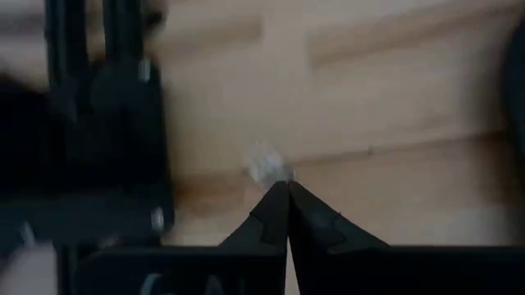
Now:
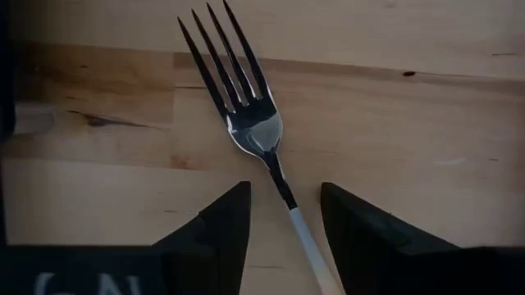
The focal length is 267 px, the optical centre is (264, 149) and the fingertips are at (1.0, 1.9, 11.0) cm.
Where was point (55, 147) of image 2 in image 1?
[185, 230]
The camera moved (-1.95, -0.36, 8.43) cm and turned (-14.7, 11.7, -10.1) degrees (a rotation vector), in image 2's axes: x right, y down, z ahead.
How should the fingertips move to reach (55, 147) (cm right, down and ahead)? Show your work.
In image 1: (185, 230)
Lens distortion: small
With the camera's turn undone = (185, 230) rotated by (14.7, -11.7, 10.1) degrees = (117, 143)
Parallax in x = 117 − 55 = 62 px
Pixels from centre = 117 − 264 = -147 px
Depth = (focal length × move right − pixels from centre × move ahead) / parallax = (267 × (-1.95) − (-147) × 8.43) / 62 = (-520.65 − (-1239.21)) / 62 = 718.56 / 62 = 11.6 cm
Right of the camera = (x − centre x) × depth / focal length = (55 − 264) × 11.6 / 267 = -9.1 cm
Down from the camera = (y − centre y) × depth / focal length = (147 − 149) × 11.6 / 267 = -0.1 cm
From the fingertips = (right, down, depth) − fingertips = (-9.1, -0.1, 11.6) − (1.0, 1.9, 11.0) = (-10.1, -2.0, 0.6) cm
Would closing now pinch that exact spot? no
